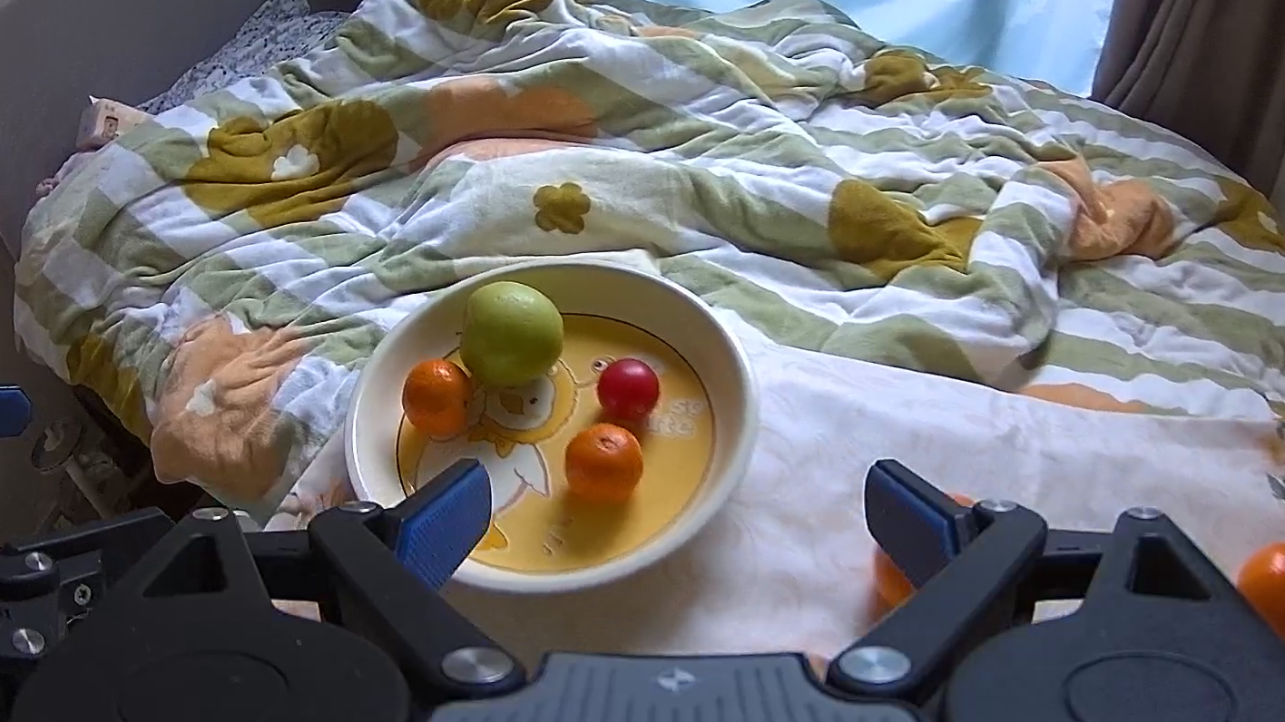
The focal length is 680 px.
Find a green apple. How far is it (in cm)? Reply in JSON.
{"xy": [510, 322], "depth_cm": 32.1}
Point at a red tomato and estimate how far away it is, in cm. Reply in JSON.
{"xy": [626, 384], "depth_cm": 31.7}
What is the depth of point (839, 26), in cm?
109.3
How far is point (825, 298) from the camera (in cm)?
66.8
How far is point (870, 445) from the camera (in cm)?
32.3
